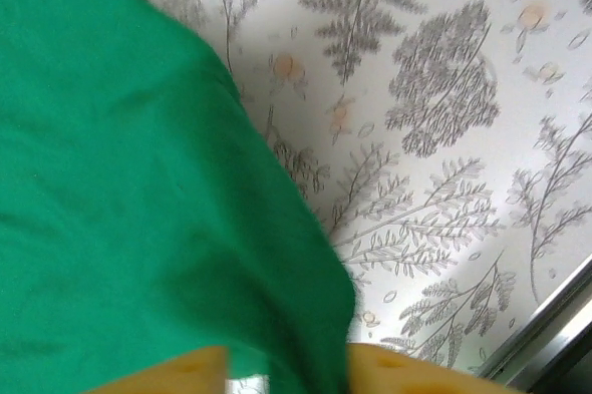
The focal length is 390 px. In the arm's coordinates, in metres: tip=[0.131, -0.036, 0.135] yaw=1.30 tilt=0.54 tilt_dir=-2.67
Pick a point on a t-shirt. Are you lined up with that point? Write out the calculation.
T-shirt: pixel (160, 204)
Going straight down, the gripper lands at: (375, 268)
Offset right in the picture ≈ -0.124 m
Offset up in the picture ≈ 0.034 m
Picture right, in the arm's axes = (cos(yaw), sin(yaw)) = (cos(1.30), sin(1.30)) = (0.267, 0.964)
Picture up, in the arm's axes = (-sin(yaw), cos(yaw)) = (-0.964, 0.267)
Move = offset right * picture right + offset up * picture up = -0.124 * (0.267, 0.964) + 0.034 * (-0.964, 0.267) = (-0.066, -0.110) m
New position = tip + move = (0.131, -0.036) + (-0.066, -0.110) = (0.065, -0.146) m
Distance to move = sqrt((-0.066)^2 + (-0.110)^2) = 0.128 m
Lined up (within 0.02 m)? 0.128 >= 0.02, so no
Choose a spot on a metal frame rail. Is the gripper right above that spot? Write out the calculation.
Metal frame rail: pixel (552, 338)
Going straight down, the gripper lands at: (375, 268)
Offset right in the picture ≈ 0.083 m
Offset up in the picture ≈ -0.029 m
Picture right, in the arm's axes = (cos(yaw), sin(yaw)) = (cos(1.30), sin(1.30)) = (0.267, 0.964)
Picture up, in the arm's axes = (-sin(yaw), cos(yaw)) = (-0.964, 0.267)
Move = offset right * picture right + offset up * picture up = 0.083 * (0.267, 0.964) + (-0.029) * (-0.964, 0.267) = (0.050, 0.072) m
New position = tip + move = (0.131, -0.036) + (0.050, 0.072) = (0.181, 0.036) m
Distance to move = sqrt(0.050^2 + 0.072^2) = 0.088 m
Lined up (within 0.02 m)? 0.088 >= 0.02, so no
